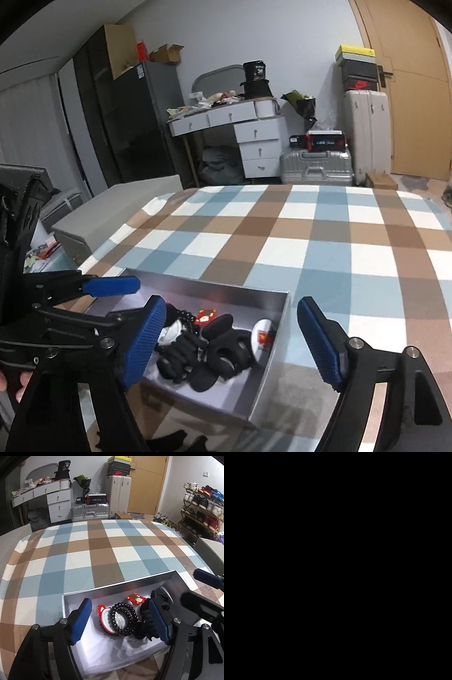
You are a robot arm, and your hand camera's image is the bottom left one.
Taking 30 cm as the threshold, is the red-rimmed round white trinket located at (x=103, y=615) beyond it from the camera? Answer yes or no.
No.
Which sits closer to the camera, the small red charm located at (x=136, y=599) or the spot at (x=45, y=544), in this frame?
The small red charm located at (x=136, y=599).
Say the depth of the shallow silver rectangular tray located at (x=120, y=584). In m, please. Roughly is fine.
About 0.14 m.
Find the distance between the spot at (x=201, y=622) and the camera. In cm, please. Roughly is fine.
About 14 cm.
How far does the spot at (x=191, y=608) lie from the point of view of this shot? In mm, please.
About 73 mm.
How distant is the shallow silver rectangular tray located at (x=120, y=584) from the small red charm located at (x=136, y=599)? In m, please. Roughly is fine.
About 0.04 m.
